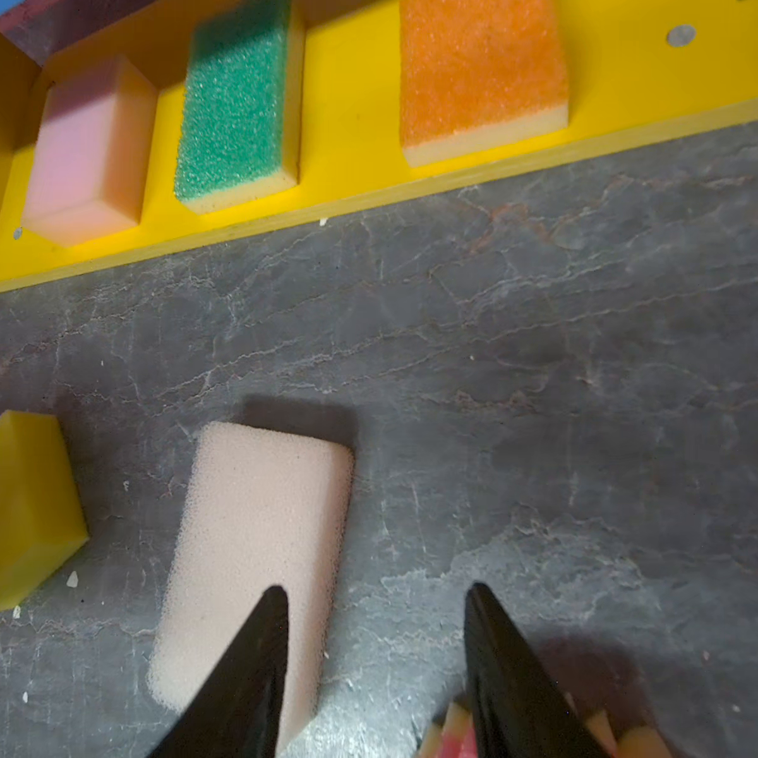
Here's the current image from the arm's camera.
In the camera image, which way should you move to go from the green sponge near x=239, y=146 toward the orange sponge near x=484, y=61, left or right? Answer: Right
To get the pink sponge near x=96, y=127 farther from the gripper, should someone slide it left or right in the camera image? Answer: Left
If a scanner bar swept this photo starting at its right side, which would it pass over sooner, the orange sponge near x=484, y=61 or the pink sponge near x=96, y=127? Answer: The orange sponge
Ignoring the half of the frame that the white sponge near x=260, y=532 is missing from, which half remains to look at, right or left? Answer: Left
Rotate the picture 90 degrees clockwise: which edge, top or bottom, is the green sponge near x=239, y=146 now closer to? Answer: Top
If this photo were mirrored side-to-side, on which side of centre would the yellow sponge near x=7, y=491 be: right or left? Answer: Right
